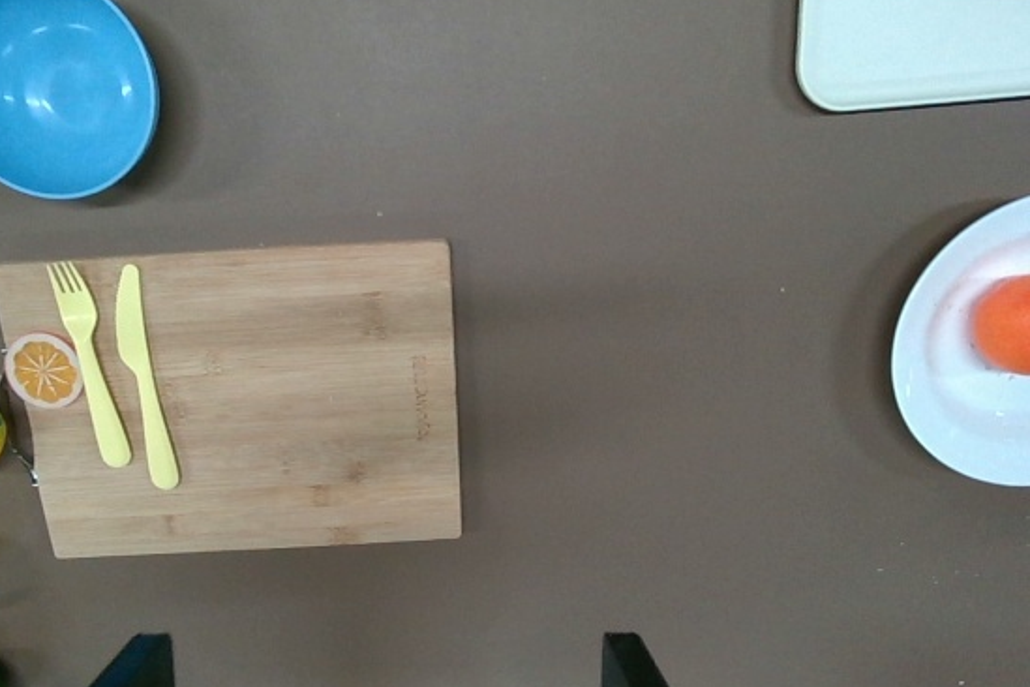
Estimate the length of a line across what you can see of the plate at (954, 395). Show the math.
True size ≈ 19.0 cm
Opposite edges: (959, 233), (959, 472)
Size in the image = 472 - 233 = 239 px
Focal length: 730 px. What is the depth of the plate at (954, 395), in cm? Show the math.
Depth = focal length · true size / size in the image = 730 · 19.0 / 239 = 58.0 cm
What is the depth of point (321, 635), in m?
0.622
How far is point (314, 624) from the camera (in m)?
0.618
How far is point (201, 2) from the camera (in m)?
0.480
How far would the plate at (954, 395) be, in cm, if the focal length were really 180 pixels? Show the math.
Depth = focal length · true size / size in the image = 180 · 19.0 / 239 = 14.3 cm
